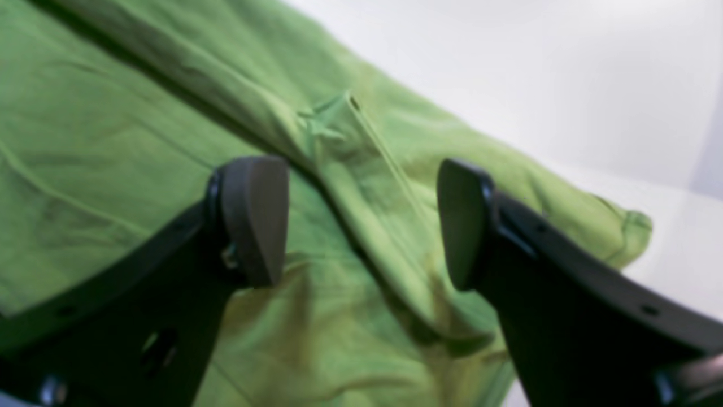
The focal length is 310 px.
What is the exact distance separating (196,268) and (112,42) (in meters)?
0.149

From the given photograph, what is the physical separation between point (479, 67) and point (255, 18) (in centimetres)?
13.3

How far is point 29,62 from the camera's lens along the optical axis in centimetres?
14.6

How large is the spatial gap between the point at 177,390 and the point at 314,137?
0.110 meters

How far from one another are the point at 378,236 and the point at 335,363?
7.1 cm

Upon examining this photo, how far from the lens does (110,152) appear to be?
0.150m

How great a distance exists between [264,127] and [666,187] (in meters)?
0.277

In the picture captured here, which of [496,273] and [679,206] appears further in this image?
[679,206]

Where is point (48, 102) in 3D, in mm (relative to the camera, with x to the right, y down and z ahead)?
(-151, -49, 146)

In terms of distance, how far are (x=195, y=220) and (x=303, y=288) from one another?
0.295ft

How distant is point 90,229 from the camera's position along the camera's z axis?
14.5 cm

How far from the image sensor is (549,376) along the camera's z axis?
0.067 meters

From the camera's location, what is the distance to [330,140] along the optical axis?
146mm

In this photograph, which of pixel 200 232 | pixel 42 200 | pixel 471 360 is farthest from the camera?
pixel 471 360

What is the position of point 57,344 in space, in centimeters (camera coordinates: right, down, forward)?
(-4.5, 2.1, 4.5)

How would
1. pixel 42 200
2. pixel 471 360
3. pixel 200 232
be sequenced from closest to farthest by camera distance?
pixel 200 232 < pixel 42 200 < pixel 471 360

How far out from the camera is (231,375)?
15.0 centimetres

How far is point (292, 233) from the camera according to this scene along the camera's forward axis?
0.163 m

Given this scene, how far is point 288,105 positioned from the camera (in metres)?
0.158

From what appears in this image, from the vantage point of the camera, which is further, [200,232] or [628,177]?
[628,177]

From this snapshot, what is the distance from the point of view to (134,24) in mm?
141

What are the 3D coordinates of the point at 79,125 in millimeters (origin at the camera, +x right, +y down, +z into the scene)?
(-137, -38, 148)

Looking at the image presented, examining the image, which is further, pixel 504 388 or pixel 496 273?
pixel 504 388
